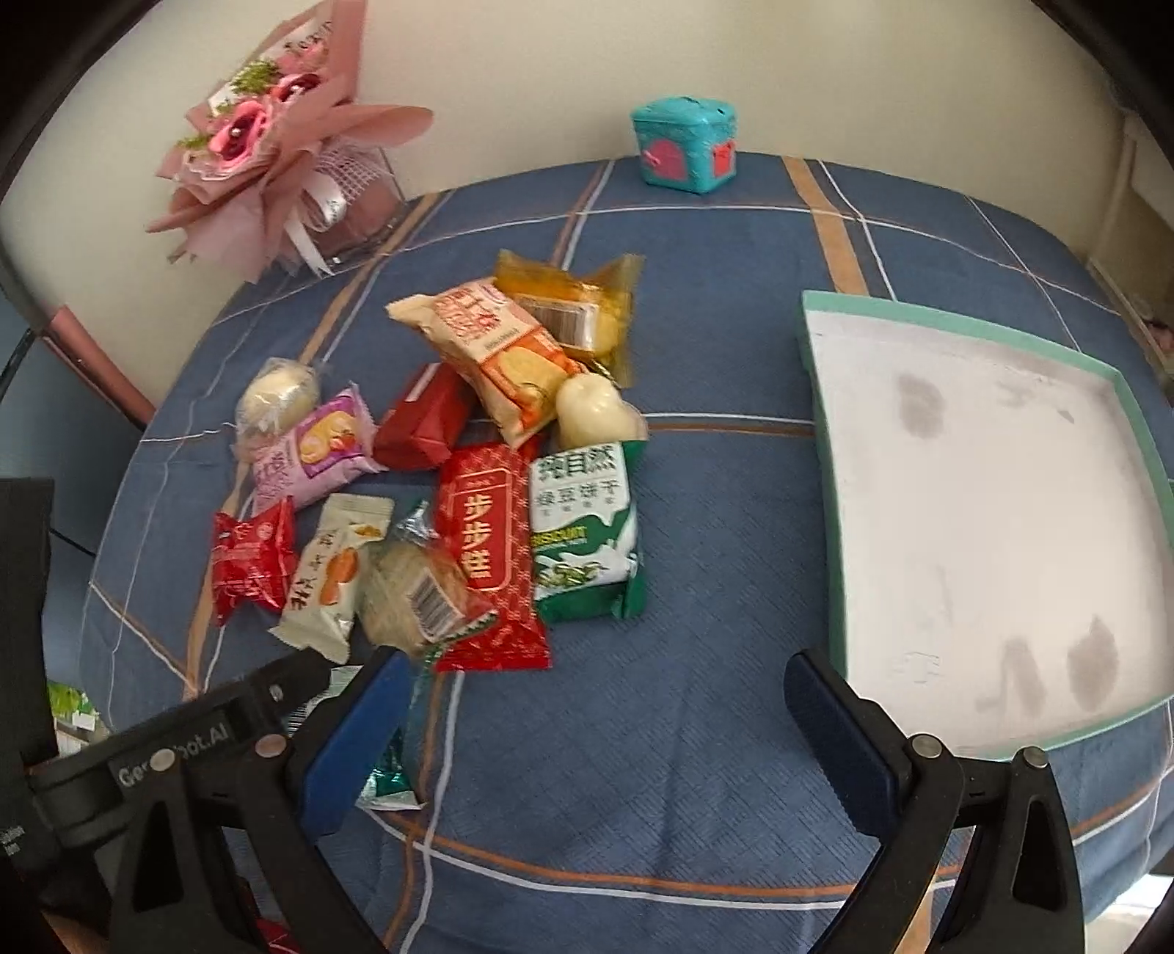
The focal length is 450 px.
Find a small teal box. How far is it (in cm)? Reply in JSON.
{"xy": [682, 133], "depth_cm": 26.6}
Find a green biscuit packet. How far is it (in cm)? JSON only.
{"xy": [588, 561], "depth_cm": 16.4}
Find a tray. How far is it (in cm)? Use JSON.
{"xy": [976, 571], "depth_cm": 14.9}
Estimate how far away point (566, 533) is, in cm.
17.1
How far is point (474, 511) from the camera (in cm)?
20.2
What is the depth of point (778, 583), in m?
0.171
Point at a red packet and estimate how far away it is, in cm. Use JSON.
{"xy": [483, 511], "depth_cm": 20.1}
